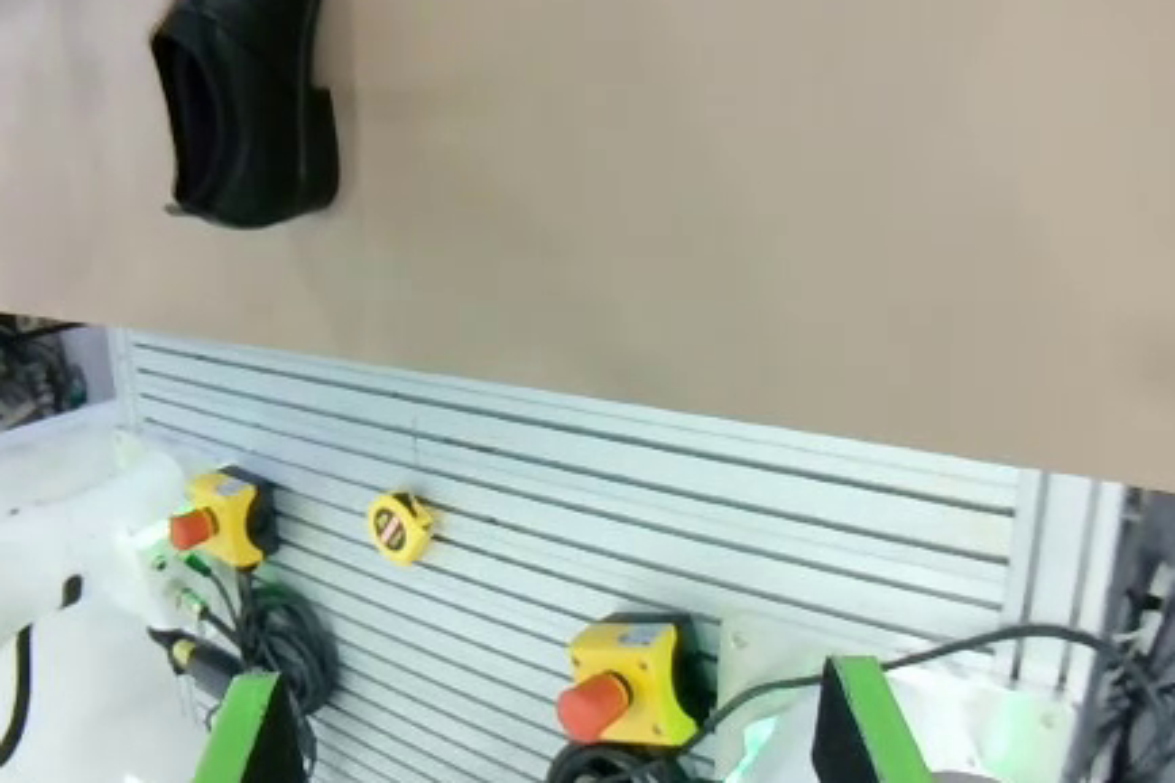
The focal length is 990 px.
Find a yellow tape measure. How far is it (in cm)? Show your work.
Location: (399, 524)
Opposite edges: (374, 502), (424, 552)
Apparent size = √((424 - 374)² + (552 - 502)²) = 71 px
True size ≈ 6.2 cm
Depth = focal length × true size / apparent size = 990 × 6.2 / 71 = 86.5 cm
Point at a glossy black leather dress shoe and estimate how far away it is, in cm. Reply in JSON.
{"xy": [255, 131], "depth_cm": 51.6}
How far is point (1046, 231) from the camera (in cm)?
34.7
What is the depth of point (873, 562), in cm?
57.6
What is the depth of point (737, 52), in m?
0.41
